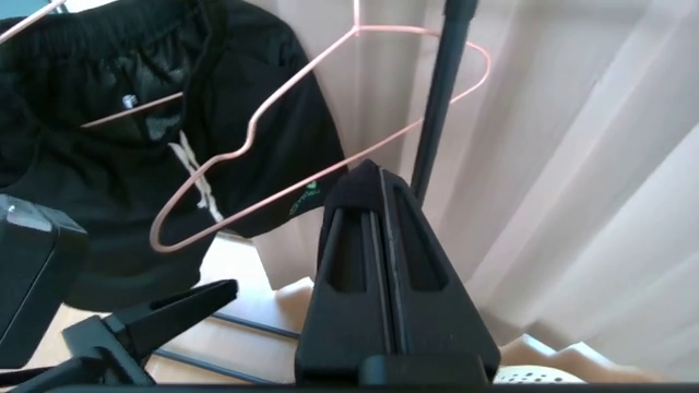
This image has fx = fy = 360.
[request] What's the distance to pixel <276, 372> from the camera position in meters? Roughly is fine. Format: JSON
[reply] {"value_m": 1.18}
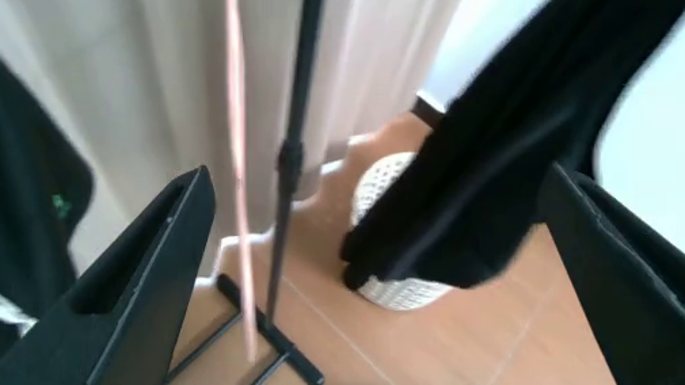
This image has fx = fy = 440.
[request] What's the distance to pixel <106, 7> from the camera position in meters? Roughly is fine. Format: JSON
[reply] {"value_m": 0.50}
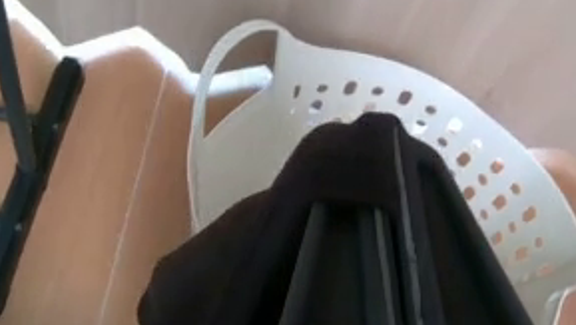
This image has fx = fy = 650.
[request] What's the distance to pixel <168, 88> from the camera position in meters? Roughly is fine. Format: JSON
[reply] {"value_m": 1.08}
